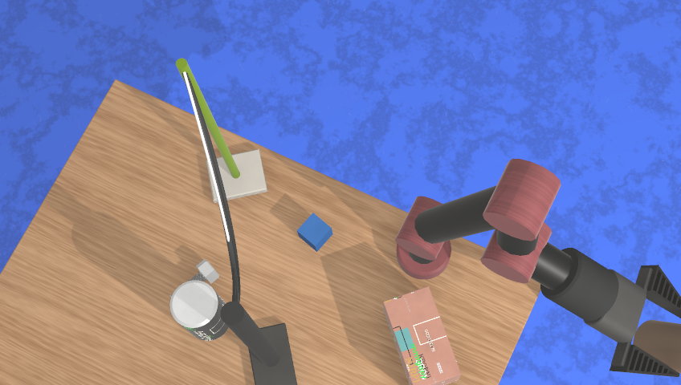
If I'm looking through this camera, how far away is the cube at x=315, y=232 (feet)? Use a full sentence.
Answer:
The depth at the cube at x=315, y=232 is 5.0 ft.
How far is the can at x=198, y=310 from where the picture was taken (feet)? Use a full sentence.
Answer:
The can at x=198, y=310 is at a depth of 4.6 ft.
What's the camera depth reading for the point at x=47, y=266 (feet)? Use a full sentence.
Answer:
Judging by eye, the point at x=47, y=266 is 5.1 ft from the camera.
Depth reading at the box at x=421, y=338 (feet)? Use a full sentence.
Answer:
Seen from the camera, the box at x=421, y=338 lies at a depth of 4.6 ft.
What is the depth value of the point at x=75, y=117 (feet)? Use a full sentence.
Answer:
The distance from the camera to the point at x=75, y=117 is 8.1 ft.
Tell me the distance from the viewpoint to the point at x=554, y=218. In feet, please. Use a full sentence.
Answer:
Along the camera's viewing axis, the point at x=554, y=218 is 7.7 ft out.
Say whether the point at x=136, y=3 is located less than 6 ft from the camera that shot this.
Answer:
No
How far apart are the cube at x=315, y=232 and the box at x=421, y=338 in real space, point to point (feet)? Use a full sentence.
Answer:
The box at x=421, y=338 lies at a distance from the cube at x=315, y=232 of about 0.7 ft.
